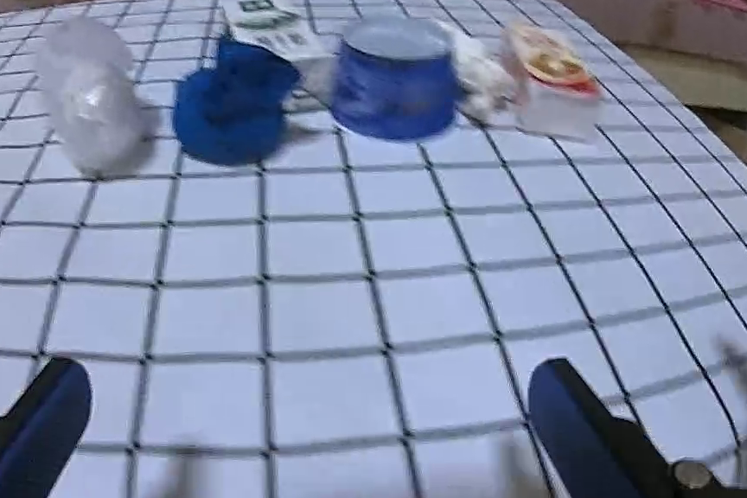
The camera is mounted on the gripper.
1. Looking at the gripper camera image, is the blue crumpled wrapper seen at [234, 107] wider than 10 centimetres?
(1) No (2) Yes
1
2. To head to the flat green-white packet seen at [269, 21], should the blue crumpled wrapper seen at [234, 107] move down or up in the image?
(1) down (2) up
2
3. With the white tissue wad seen at [481, 77] as the goal, is the required motion of the flat green-white packet seen at [269, 21] to the left or to the right in the image?
(1) right (2) left
1
4. Select right or left: where is the blue crumpled wrapper seen at [234, 107] relative to the white tissue wad seen at [481, 77] in the photo?
(1) right (2) left
2
5. The blue round tub seen at [394, 90] is fixed in place; which horizontal direction should the blue crumpled wrapper seen at [234, 107] be shifted to reach it?
(1) right (2) left
1
